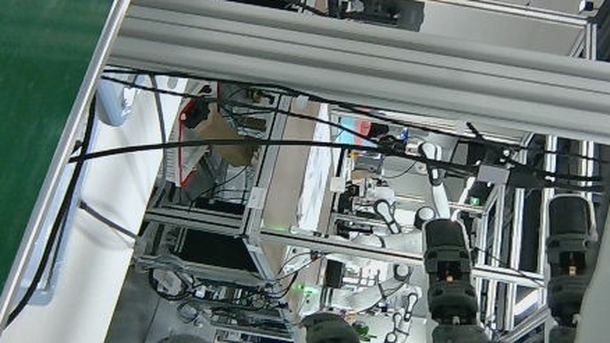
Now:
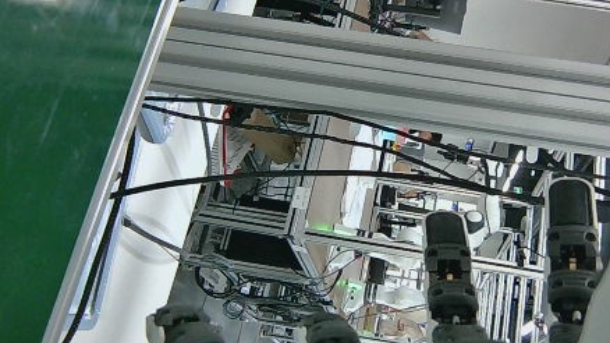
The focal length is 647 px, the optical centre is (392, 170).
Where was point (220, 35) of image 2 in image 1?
[183, 15]
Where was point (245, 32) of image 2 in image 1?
[209, 14]
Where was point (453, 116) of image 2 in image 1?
[389, 89]
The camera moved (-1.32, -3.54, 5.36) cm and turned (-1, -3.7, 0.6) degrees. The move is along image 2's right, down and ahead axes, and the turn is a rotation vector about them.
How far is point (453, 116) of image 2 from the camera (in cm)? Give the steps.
In image 1: (389, 89)
Lens distortion: small
Without the rotation = (389, 89) rotated by (1, 3.7, -0.6) degrees = (430, 77)
Shift in y = 77 - 116 = -39 px
Pixels from centre = 77 - 170 = -93 px
Depth = (focal length · move down - pixels from centre · move ahead) / shift = (647 · (-3.54) - (-93) · 5.36) / (-39) = (-2290.38 - (-498.48)) / (-39) = -1791.9 / (-39) = 45.9 cm
